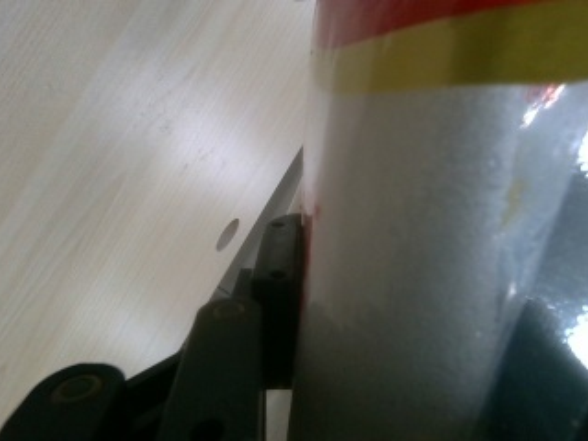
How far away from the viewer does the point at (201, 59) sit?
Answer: Its depth is about 295mm.
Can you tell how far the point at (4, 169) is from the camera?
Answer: Roughly 203mm from the viewpoint.
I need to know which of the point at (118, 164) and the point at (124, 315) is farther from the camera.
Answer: The point at (124, 315) lies farther out.
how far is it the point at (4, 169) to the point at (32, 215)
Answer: About 41mm, straight-line.
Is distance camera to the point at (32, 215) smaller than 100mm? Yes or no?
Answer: no
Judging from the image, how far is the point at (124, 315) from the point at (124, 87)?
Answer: Best guess: 246mm.
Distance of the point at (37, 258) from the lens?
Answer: I'd estimate 260mm.
